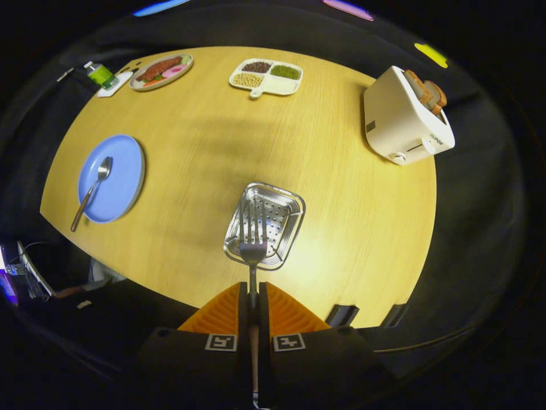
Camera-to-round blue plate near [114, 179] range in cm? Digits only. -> 28.7
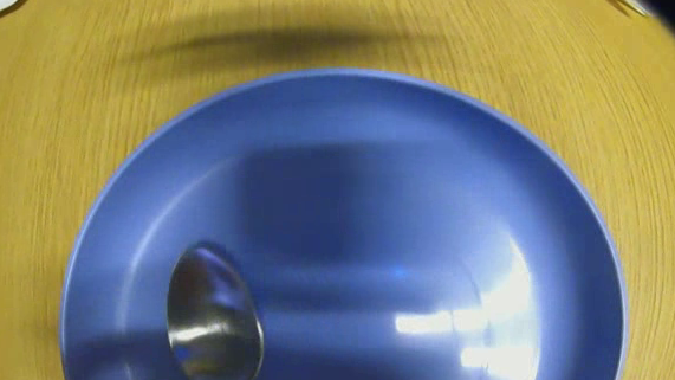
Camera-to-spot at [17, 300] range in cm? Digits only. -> 15.5
